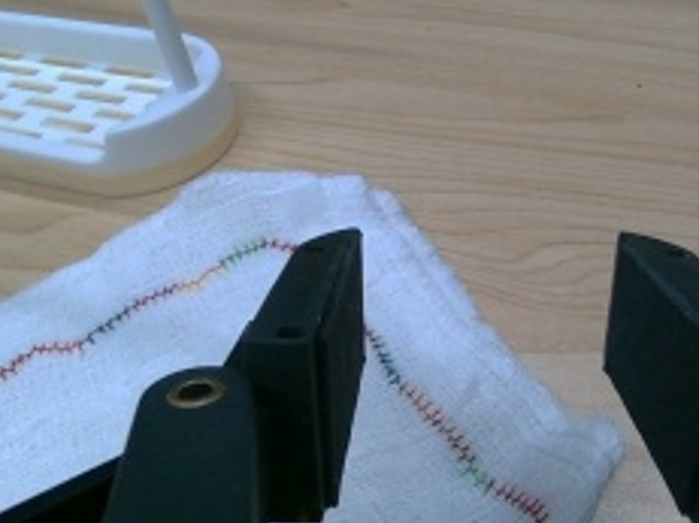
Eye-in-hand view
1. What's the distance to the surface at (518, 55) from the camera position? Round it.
26 cm
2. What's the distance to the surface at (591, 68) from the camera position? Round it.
25 cm
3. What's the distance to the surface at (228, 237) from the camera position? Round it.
19 cm
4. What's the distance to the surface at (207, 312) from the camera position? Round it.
18 cm
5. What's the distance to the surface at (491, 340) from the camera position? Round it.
16 cm
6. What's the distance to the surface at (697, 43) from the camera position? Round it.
25 cm
